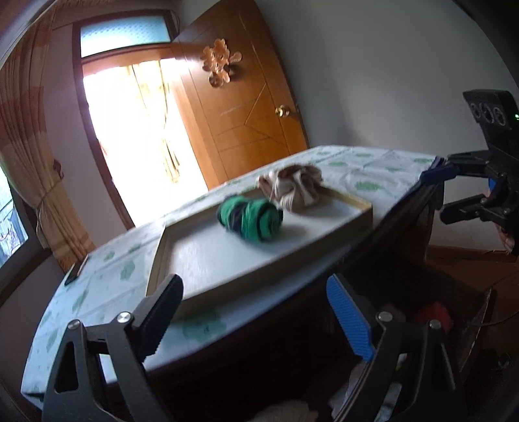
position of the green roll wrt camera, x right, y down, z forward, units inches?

(0.2, -0.2, 11.1)

